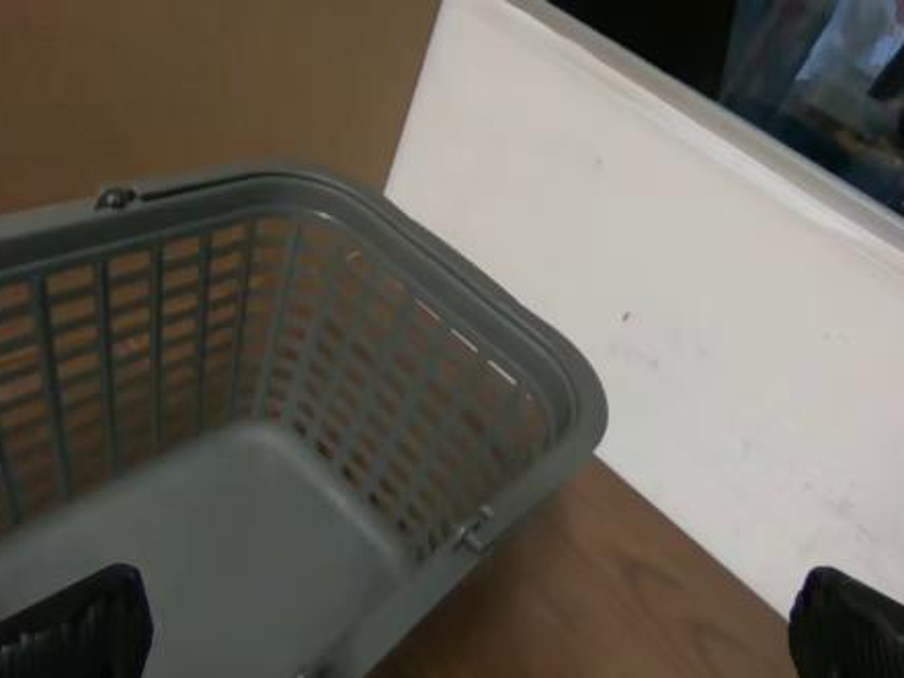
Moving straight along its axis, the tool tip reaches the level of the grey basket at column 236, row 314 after 39.4 cm.
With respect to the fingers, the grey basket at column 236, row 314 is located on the left.
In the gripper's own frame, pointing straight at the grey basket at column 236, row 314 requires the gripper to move down.
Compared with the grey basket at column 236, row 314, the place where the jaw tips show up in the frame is lower.
